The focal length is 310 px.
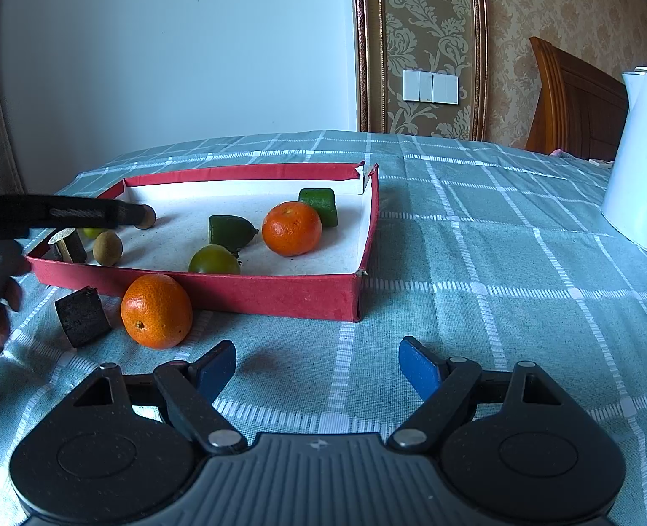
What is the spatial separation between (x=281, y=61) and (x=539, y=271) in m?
0.819

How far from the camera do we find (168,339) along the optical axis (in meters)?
0.152

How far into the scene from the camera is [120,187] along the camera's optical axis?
1.117ft

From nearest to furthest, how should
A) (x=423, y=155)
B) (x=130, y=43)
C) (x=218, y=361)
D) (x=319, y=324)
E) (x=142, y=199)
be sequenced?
(x=218, y=361)
(x=319, y=324)
(x=142, y=199)
(x=423, y=155)
(x=130, y=43)

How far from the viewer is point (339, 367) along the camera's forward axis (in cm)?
15.5

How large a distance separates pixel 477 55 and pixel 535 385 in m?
0.970

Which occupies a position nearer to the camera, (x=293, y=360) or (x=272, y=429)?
(x=272, y=429)

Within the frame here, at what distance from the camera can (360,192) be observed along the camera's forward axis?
321 millimetres

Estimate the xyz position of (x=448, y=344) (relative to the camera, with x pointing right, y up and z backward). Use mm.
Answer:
(70, -45, -162)

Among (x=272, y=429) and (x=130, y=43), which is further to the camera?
(x=130, y=43)

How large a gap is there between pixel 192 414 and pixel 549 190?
482 millimetres

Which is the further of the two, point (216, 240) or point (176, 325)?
point (216, 240)

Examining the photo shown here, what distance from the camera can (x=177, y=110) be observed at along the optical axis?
0.766m

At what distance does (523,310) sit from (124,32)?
3.569ft

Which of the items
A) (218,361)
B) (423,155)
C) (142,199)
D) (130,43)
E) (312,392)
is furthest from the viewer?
(130,43)

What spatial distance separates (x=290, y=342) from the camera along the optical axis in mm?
171

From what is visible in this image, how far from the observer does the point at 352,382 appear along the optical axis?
0.146m

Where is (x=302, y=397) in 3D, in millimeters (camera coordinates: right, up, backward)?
(-10, -64, -140)

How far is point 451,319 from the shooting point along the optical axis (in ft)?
0.583

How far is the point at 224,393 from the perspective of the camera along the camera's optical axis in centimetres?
14.1

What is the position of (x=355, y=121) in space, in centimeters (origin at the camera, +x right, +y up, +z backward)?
(8.9, 39.2, -80.9)

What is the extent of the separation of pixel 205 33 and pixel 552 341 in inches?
38.05

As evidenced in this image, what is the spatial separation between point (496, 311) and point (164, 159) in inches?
22.62
